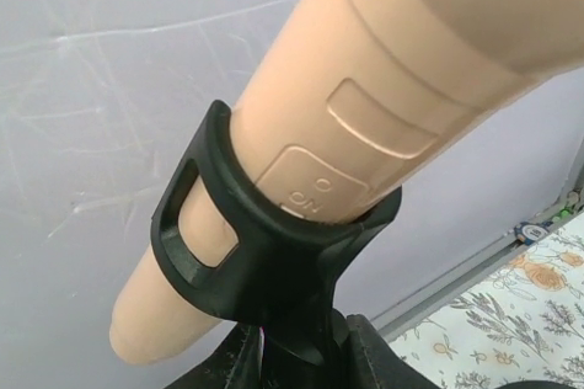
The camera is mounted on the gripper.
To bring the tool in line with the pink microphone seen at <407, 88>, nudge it right.
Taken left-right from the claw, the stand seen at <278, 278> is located 0.5 cm to the left.
